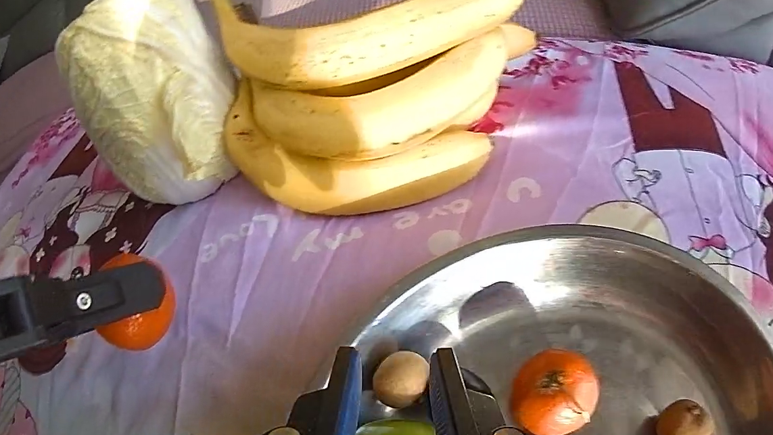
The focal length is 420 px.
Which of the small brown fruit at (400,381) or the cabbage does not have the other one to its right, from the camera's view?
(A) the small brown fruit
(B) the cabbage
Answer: A
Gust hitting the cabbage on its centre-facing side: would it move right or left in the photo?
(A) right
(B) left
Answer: B
